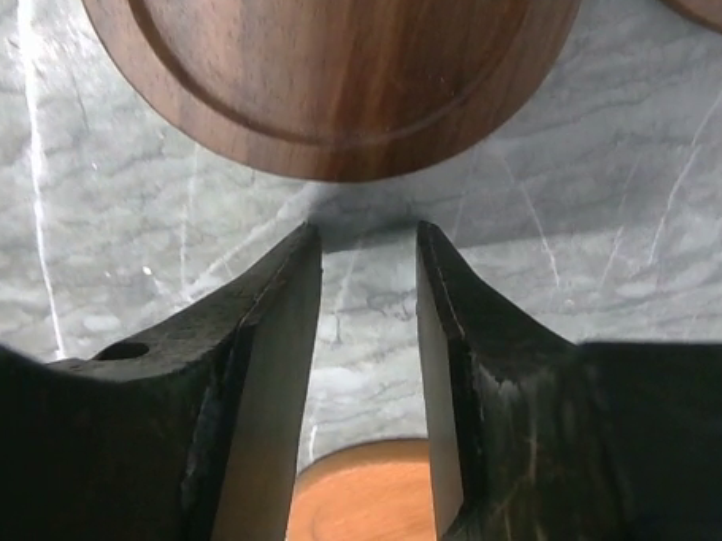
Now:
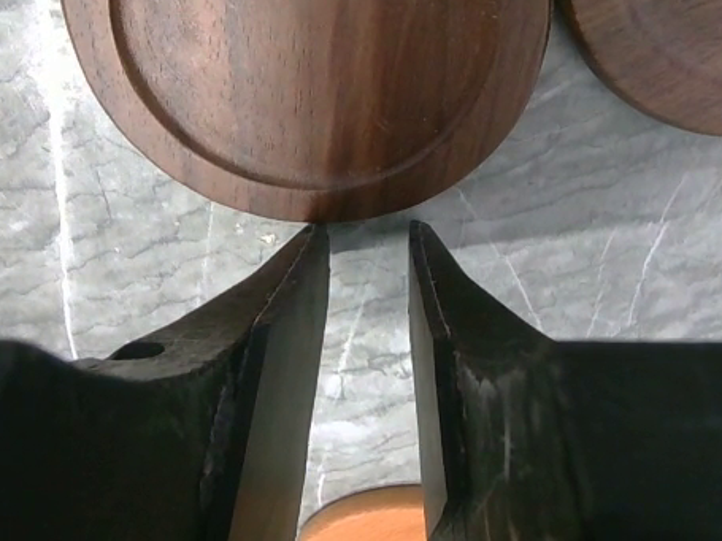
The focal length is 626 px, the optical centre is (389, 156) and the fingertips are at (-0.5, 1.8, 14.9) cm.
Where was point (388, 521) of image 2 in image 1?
[383, 477]
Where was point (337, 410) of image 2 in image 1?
[332, 354]
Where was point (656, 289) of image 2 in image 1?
[681, 223]
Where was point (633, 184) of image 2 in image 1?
[665, 101]
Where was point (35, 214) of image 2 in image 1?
[3, 123]
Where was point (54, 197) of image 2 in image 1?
[24, 102]
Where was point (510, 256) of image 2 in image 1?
[525, 182]
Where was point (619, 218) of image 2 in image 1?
[647, 140]
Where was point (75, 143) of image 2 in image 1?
[47, 37]
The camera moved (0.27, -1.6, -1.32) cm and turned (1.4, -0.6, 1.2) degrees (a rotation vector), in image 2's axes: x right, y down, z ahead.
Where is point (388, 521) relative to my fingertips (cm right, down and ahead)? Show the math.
In image 1: (383, 477)
Lens distortion: small, but the point shifts too little to triangulate reliably
Estimated depth ≈ 21.1 cm
Right of the camera = (x - centre x) × depth / focal length = (388 - 389) × 21.1 / 626 = 0.0 cm
Down from the camera = (y - centre y) × depth / focal length = (521 - 156) × 21.1 / 626 = 12.3 cm
From the fingertips = (right, down, depth) - fingertips = (0.0, 12.3, 21.1) - (-0.5, 1.8, 14.9) = (0.5, 10.5, 6.2) cm
Is that point where the fingertips would close? no
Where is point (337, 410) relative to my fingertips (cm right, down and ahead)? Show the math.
In image 1: (332, 354)
Lens distortion: small
Corrected for the turn = (332, 354) rotated by (-1.4, 0.6, -1.2) degrees = (343, 372)
Disparity in y = 372 - 410 = -38 px
Pixels from centre = 372 - 156 = 216 px
Depth = (focal length × move down - pixels from centre × move ahead) / disparity = (626 × (-1.6) - 216 × (-1.32)) / (-38) = (-1001.6 - (-285.12)) / (-38) = -716.48 / (-38) = 18.9 cm
Right of the camera = (x - centre x) × depth / focal length = (337 - 389) × 18.9 / 626 = -1.6 cm
Down from the camera = (y - centre y) × depth / focal length = (410 - 156) × 18.9 / 626 = 7.7 cm
From the fingertips = (right, down, depth) - fingertips = (-1.6, 7.7, 18.9) - (-0.5, 1.8, 14.9) = (-1.1, 5.9, 4.0) cm
Is that point where the fingertips would close? no
